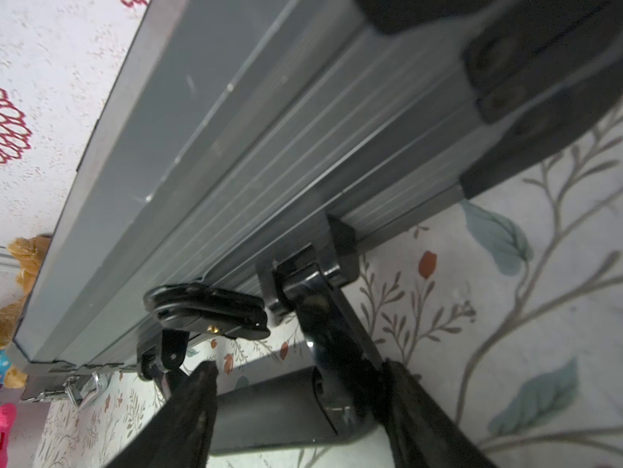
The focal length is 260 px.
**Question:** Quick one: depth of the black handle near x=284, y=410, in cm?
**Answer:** Its depth is about 10.3 cm.

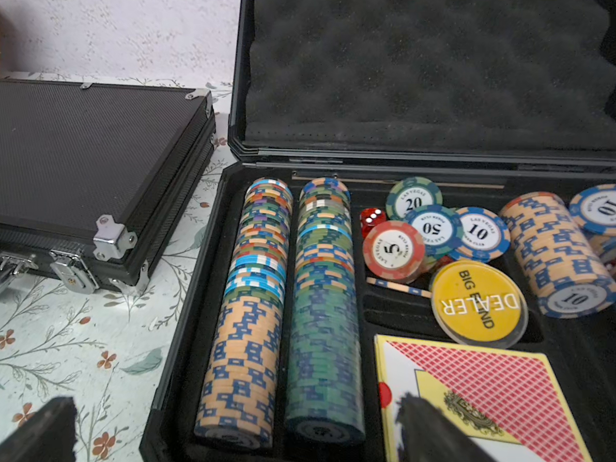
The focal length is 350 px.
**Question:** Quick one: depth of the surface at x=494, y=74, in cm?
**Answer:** Its depth is about 32.1 cm.

